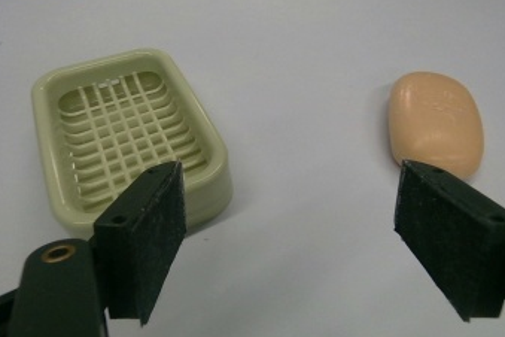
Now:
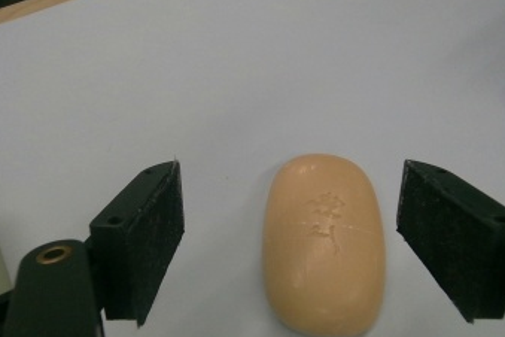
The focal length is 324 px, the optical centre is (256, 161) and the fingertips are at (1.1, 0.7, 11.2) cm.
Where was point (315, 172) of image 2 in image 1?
[426, 81]
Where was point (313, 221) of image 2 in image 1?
[430, 108]
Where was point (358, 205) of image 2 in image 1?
[463, 104]
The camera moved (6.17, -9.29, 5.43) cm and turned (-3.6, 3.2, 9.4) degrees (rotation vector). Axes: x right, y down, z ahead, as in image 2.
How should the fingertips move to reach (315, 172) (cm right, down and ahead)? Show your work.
Match in image 1: (426, 81)
Lens distortion: small
Corrected for the turn = (426, 81) rotated by (3.6, -3.2, -9.4) degrees = (390, 36)
Disparity in y = 36 - 172 = -136 px
Pixels from centre = 36 - 161 = -125 px
Depth = (focal length * move down - pixels from centre * move ahead) / disparity = (324 * (-9.29) - (-125) * 5.43) / (-136) = (-3009.96 - (-678.75)) / (-136) = -2331.21 / (-136) = 17.1 cm
Right of the camera = (x - centre x) * depth / focal length = (315 - 256) * 17.1 / 324 = 3.1 cm
Down from the camera = (y - centre y) * depth / focal length = (172 - 161) * 17.1 / 324 = 0.6 cm
From the fingertips = (right, down, depth) - fingertips = (3.1, 0.6, 17.1) - (1.1, 0.7, 11.2) = (2.0, -0.1, 5.9) cm
Between the fingers? no
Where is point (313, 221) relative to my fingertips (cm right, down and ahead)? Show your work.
Match in image 1: (430, 108)
Lens distortion: small
Corrected for the turn = (430, 108) rotated by (3.6, -3.2, -9.4) degrees = (397, 63)
Disparity in y = 63 - 221 = -158 px
Pixels from centre = 63 - 161 = -98 px
Depth = (focal length * move down - pixels from centre * move ahead) / disparity = (324 * (-9.29) - (-98) * 5.43) / (-158) = (-3009.96 - (-532.14)) / (-158) = -2477.82 / (-158) = 15.7 cm
Right of the camera = (x - centre x) * depth / focal length = (313 - 256) * 15.7 / 324 = 2.8 cm
Down from the camera = (y - centre y) * depth / focal length = (221 - 161) * 15.7 / 324 = 2.9 cm
From the fingertips = (right, down, depth) - fingertips = (2.8, 2.9, 15.7) - (1.1, 0.7, 11.2) = (1.7, 2.2, 4.5) cm
Between the fingers? no
